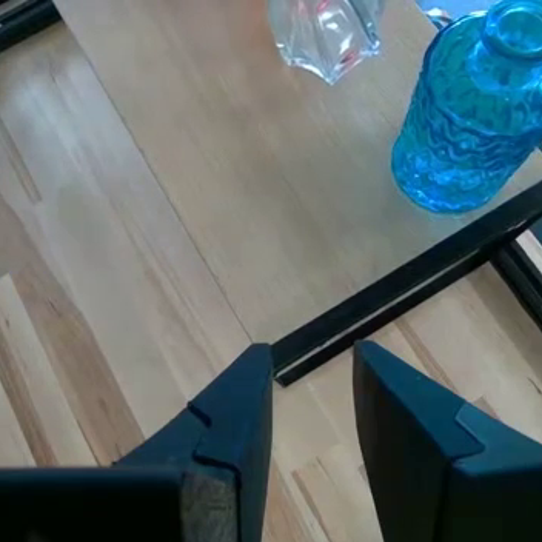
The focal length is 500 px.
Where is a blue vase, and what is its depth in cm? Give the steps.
Position in the image: (496, 85)
Endpoints: (426, 52), (533, 147)
Apparent span = √((533 - 426)² + (147 - 52)²) = 143 px
Actual span ≈ 6.0 cm
Distance = focal length × actual span / apparent span = 500 × 6.0 / 143 = 21.0 cm
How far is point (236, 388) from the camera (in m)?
0.081
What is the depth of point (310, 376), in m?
0.408
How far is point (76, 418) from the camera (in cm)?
41.3
